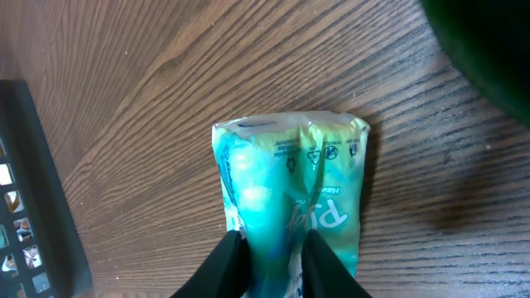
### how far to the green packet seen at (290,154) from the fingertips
About 3.6 centimetres.

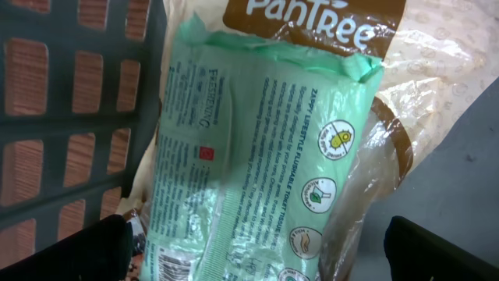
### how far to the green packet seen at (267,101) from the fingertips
About 4.9 centimetres.

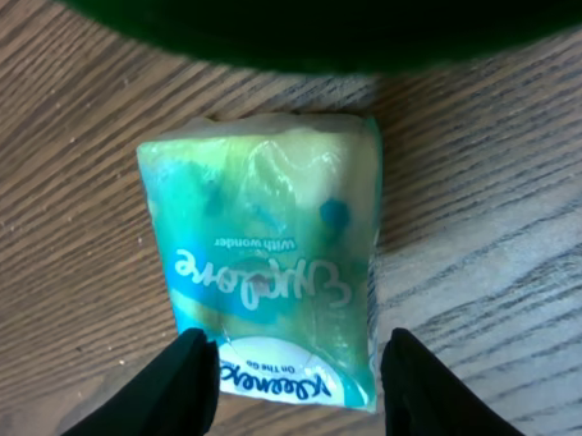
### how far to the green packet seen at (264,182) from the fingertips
About 4.0 centimetres.

